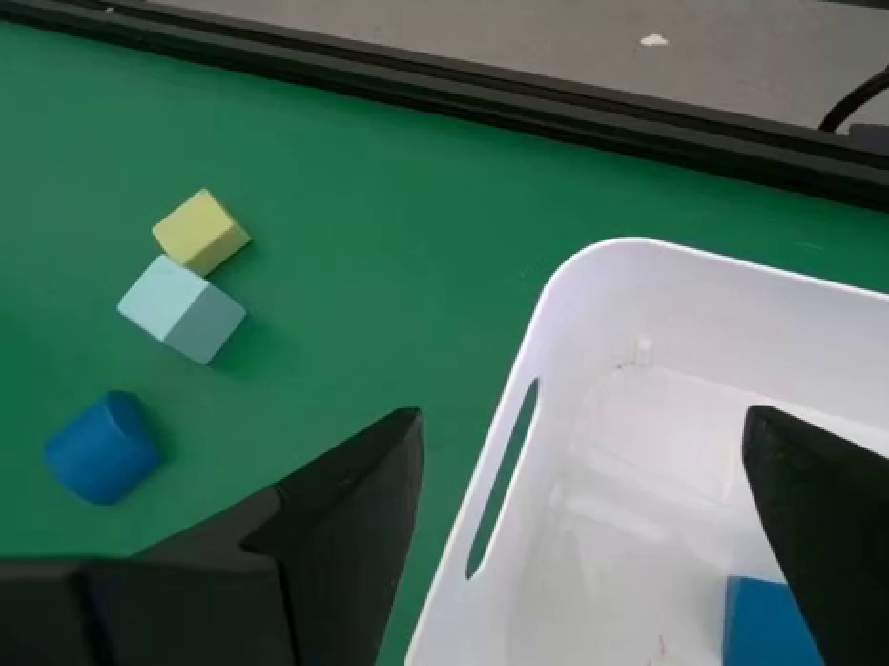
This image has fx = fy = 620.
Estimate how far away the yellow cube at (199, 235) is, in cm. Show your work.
True span ~ 3.1 cm
Edge pixels: (178, 208), (221, 262)
Span in pixels = sqrt((221 - 178)**2 + (262 - 208)**2) = 69 px
Distance = focal length * true span / span in pixels = 620 * 3.1 / 69 = 27.9 cm
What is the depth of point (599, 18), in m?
1.420
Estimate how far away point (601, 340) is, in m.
0.214
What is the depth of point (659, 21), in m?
1.392
